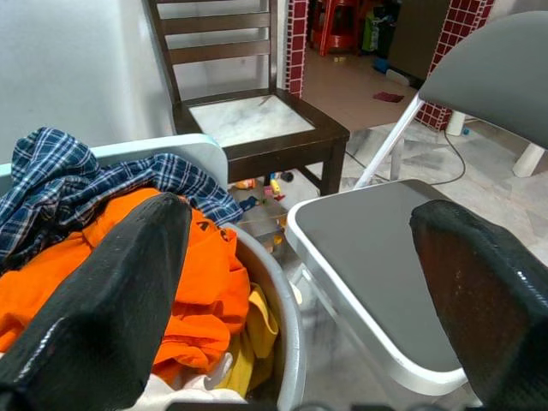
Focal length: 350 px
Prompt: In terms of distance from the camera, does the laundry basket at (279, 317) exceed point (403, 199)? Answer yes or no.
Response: No

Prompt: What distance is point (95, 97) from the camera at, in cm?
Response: About 100.7 cm.

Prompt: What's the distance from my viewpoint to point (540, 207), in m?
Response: Approximately 1.288 m.

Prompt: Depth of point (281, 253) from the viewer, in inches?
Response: Approximately 43.8 in.

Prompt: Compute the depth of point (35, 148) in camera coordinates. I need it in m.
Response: I'd say 0.318 m.

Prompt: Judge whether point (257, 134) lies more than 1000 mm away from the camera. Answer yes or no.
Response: No

